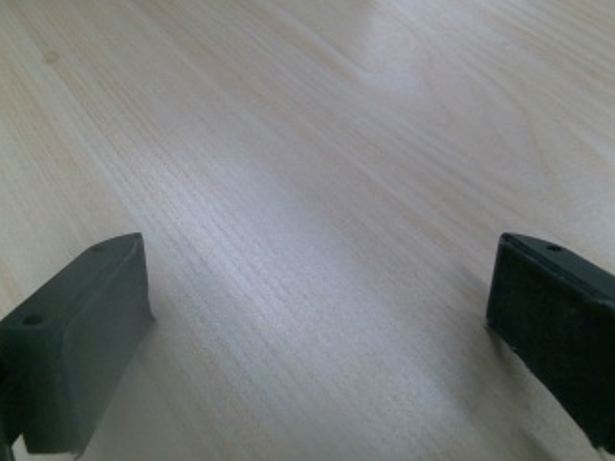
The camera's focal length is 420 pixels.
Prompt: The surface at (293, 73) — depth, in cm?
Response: approximately 14.2 cm

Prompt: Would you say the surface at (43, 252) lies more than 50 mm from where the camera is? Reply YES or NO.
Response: YES

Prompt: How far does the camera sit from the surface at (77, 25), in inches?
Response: approximately 5.9 in

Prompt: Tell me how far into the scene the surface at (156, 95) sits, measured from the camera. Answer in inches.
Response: approximately 5.3 in

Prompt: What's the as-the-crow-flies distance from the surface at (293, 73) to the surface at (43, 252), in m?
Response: approximately 0.095 m

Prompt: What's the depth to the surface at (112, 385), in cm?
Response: approximately 7.3 cm

